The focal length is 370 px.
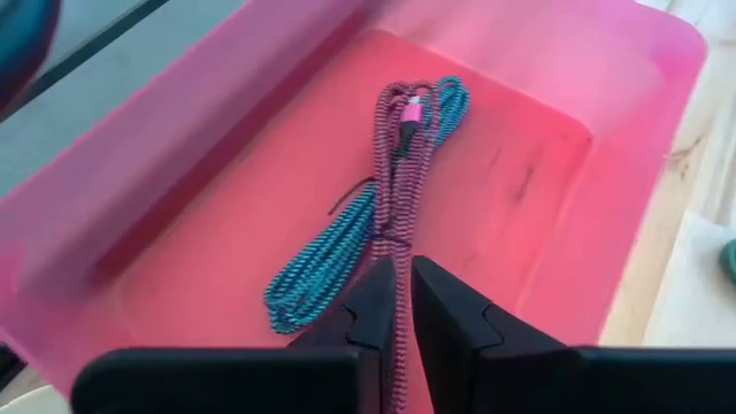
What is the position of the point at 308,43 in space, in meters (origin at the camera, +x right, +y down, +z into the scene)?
(-0.037, -0.100, 0.221)

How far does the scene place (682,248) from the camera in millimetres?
187

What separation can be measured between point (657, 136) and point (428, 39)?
5.66 inches

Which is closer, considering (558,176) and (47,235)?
(47,235)

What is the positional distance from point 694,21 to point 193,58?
32.3 centimetres

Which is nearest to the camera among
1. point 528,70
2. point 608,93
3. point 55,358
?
point 55,358

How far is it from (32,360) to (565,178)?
234 millimetres

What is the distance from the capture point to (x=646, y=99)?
0.182 metres

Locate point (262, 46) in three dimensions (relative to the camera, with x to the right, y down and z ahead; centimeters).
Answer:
(-5.7, -8.7, 19.7)

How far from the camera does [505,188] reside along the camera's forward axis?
20.1 cm

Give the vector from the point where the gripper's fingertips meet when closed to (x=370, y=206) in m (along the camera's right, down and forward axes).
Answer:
(-0.010, -0.021, 0.068)

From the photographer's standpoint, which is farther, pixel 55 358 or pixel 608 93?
pixel 608 93

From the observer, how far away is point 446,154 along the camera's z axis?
0.208 meters

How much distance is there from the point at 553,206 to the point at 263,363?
19.4 centimetres

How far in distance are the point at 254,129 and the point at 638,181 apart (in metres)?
0.188

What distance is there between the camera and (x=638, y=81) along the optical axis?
18.3cm

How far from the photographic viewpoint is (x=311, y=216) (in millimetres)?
192

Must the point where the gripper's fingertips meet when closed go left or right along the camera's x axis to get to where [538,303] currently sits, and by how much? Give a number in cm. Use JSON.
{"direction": "right", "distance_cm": 6.8}

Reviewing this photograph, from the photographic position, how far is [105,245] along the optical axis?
174mm

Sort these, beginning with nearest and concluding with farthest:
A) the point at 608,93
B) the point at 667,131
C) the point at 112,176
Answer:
the point at 667,131, the point at 112,176, the point at 608,93

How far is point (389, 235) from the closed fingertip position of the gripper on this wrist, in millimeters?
54

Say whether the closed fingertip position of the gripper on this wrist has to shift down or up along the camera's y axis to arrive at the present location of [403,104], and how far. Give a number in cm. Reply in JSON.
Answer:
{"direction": "up", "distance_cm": 7.1}

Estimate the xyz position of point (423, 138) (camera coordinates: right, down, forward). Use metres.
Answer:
(0.025, -0.034, 0.178)

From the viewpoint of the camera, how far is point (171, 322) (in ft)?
0.559

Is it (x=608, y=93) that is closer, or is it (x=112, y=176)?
(x=112, y=176)

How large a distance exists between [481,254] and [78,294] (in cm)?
18.5

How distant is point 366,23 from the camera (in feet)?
0.805
